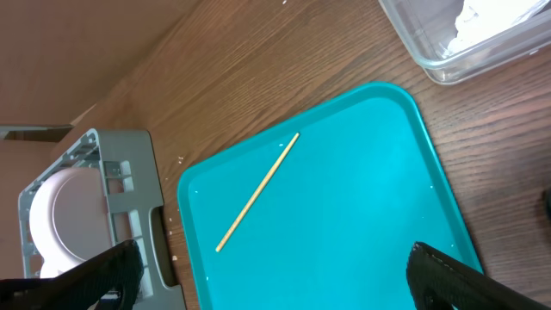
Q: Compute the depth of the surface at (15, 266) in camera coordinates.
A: about 78.4 centimetres
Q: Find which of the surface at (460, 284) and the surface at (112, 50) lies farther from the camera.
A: the surface at (112, 50)
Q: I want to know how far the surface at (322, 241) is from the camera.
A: about 36.2 centimetres
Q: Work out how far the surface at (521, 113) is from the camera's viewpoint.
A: about 25.7 centimetres
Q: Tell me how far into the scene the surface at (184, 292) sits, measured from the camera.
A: about 51.8 centimetres
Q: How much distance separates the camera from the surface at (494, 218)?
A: about 26.5 centimetres
